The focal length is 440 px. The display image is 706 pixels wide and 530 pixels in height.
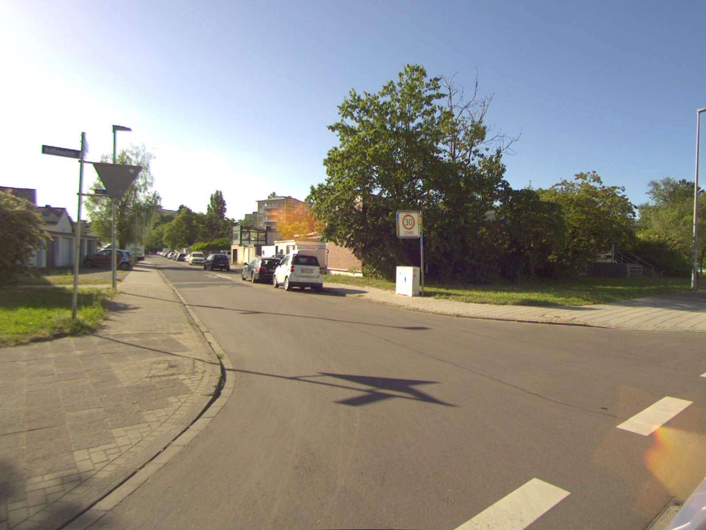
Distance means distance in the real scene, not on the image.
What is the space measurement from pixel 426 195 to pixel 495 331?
14.3 m

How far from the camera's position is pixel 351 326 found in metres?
9.13

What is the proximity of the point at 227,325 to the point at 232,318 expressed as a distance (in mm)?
938

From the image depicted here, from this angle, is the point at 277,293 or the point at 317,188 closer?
the point at 277,293

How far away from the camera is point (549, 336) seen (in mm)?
8365

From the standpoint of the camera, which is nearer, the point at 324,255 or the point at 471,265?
the point at 471,265

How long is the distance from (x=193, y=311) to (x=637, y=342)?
32.9 feet

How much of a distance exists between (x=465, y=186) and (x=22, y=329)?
17661 mm

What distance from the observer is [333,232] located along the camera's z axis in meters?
24.1

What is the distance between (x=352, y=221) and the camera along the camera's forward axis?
20541 mm

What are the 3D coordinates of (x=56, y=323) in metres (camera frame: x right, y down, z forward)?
(-5.07, 0.97, 7.71)

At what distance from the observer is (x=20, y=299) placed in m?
11.2

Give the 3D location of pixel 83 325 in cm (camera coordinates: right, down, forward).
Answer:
(-480, 104, 800)

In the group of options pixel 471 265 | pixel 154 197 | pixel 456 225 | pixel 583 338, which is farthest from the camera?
pixel 154 197

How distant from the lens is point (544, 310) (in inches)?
466

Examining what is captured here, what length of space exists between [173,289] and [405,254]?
12960mm

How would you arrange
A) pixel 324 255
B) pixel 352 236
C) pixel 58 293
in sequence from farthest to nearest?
pixel 324 255 > pixel 352 236 > pixel 58 293

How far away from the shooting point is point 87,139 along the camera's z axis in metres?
8.55

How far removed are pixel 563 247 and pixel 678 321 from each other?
12.1 m

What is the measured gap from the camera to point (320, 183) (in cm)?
2419

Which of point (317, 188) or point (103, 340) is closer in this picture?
point (103, 340)

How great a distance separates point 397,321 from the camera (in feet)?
32.7

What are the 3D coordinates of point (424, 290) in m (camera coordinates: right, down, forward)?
(2.61, 0.90, 15.80)
